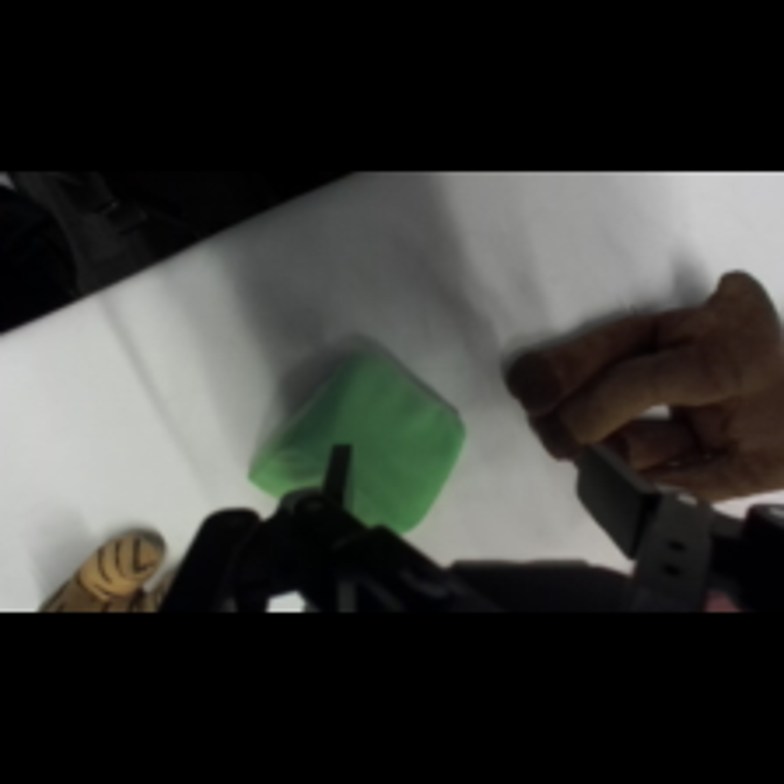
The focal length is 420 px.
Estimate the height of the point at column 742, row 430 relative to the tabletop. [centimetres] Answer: 4.6 centimeters
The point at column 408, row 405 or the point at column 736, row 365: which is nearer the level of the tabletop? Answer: the point at column 408, row 405
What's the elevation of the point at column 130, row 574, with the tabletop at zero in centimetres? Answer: 1.9 centimeters
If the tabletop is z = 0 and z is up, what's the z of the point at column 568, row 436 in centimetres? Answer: 2.4 centimeters
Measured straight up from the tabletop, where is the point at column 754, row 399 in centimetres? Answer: 5.1 centimeters
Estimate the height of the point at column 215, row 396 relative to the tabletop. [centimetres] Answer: 0.0 centimeters
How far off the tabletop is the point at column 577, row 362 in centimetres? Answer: 2.3 centimeters
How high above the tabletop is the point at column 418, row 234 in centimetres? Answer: 0.0 centimeters
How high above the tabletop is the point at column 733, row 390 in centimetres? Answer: 5.2 centimeters
